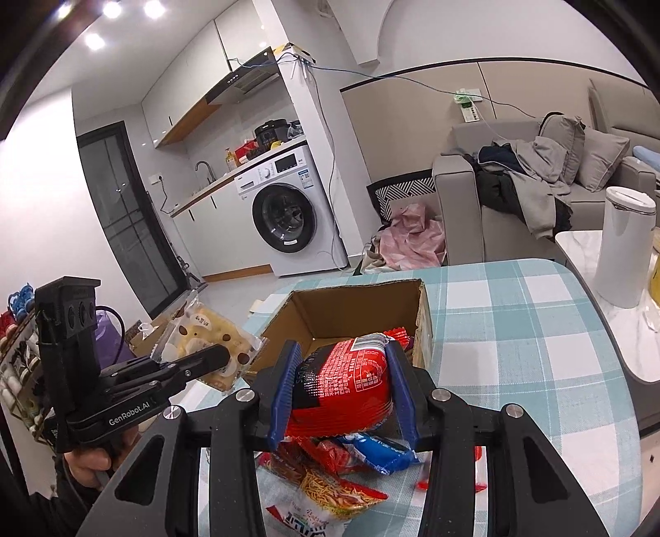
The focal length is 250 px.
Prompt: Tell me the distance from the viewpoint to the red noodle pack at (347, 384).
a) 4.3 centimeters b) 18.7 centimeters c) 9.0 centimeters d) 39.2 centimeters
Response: c)

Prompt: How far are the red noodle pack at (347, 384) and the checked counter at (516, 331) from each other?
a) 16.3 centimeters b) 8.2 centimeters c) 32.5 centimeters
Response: c)

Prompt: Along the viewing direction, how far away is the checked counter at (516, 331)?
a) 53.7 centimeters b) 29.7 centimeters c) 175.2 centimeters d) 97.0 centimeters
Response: b)

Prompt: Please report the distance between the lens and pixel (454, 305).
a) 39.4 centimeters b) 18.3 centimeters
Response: a)

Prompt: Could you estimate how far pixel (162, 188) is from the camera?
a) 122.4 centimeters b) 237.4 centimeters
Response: b)

